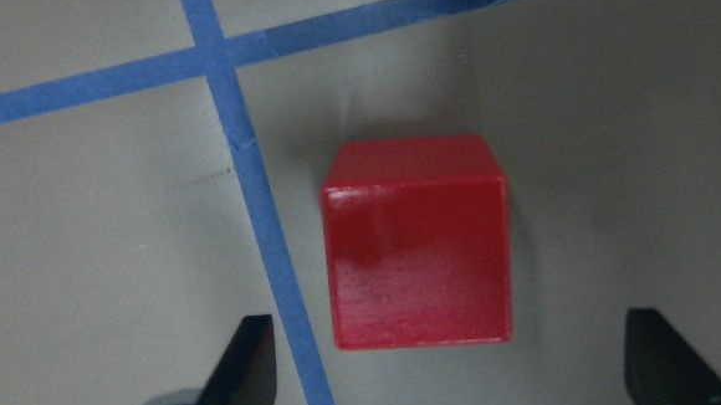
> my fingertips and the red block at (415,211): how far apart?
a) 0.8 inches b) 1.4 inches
b)
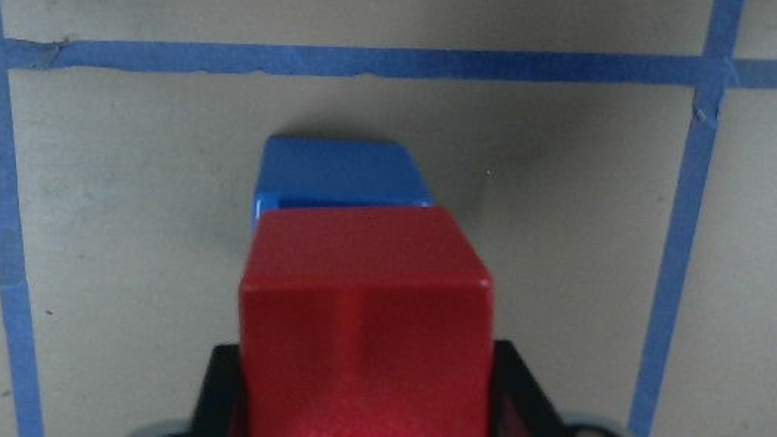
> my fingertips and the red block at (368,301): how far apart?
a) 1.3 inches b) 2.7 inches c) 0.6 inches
a)
